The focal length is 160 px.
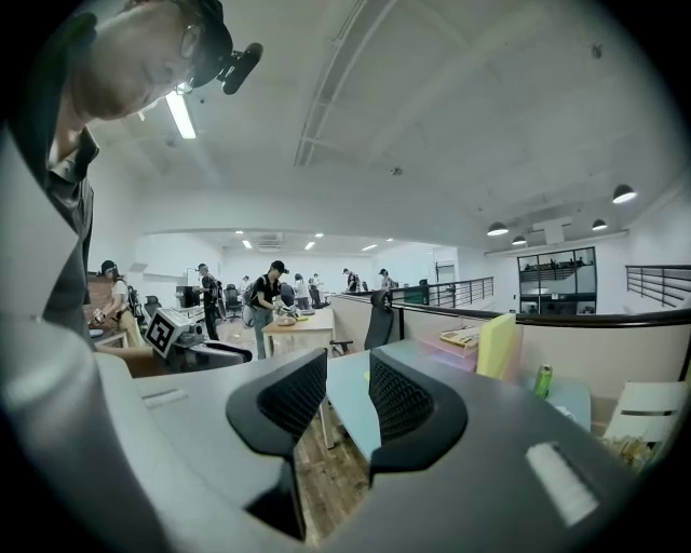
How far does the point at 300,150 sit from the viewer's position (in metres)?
2.282

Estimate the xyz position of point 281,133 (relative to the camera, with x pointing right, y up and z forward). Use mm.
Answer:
(-997, 2047, 1924)

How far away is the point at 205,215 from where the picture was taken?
2.075m

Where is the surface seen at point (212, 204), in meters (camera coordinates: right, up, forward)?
(-2.240, 1.067, 2.125)

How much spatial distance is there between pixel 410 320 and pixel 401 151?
113.92 inches

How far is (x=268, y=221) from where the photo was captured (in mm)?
2481

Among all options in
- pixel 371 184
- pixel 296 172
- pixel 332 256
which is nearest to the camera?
pixel 296 172

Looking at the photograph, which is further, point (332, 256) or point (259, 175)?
point (332, 256)

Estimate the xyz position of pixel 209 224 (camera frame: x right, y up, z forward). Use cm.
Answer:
(-220.8, 72.2, 210.2)

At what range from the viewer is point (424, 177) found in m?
3.170

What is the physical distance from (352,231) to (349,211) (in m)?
0.406

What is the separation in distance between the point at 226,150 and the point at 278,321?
2912mm

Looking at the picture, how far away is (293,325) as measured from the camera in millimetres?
1823

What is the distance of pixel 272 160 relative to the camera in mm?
2472

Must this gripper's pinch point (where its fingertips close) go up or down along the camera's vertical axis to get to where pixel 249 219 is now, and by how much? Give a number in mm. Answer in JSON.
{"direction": "up", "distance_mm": 859}

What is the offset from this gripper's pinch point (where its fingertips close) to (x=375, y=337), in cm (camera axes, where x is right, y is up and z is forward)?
(25.0, -54.7, 124.0)

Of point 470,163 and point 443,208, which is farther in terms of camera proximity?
point 443,208

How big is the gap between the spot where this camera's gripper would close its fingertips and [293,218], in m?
2.855

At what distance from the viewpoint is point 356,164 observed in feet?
9.509

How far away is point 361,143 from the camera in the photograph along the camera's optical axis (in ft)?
7.634

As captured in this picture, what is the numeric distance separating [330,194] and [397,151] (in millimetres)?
1488

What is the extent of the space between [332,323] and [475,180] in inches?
169.23

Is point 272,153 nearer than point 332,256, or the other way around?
point 272,153

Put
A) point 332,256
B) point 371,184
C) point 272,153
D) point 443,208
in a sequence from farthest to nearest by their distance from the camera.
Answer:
point 332,256
point 443,208
point 371,184
point 272,153

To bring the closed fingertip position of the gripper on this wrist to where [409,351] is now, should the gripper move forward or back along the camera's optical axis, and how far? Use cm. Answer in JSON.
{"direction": "forward", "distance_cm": 88.7}

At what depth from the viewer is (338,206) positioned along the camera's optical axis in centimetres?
295.1

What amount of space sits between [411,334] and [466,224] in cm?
494.8
